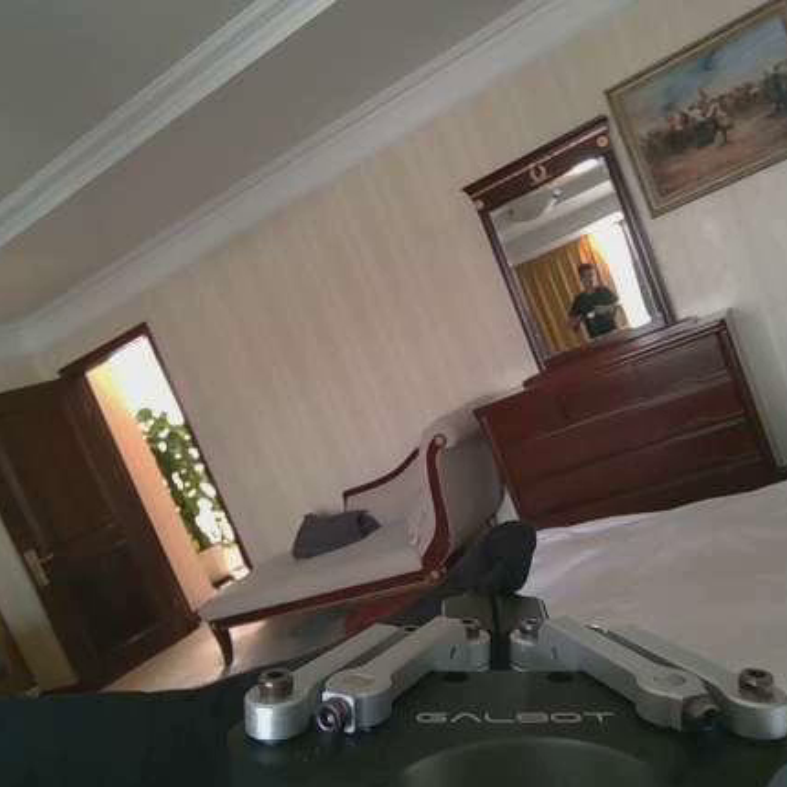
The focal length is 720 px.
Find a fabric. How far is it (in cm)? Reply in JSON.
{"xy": [323, 535], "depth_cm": 389.4}
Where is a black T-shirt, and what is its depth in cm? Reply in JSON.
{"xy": [599, 324], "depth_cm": 341.4}
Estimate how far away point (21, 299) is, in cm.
435.4
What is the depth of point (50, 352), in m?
4.849
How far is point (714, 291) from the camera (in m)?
3.223
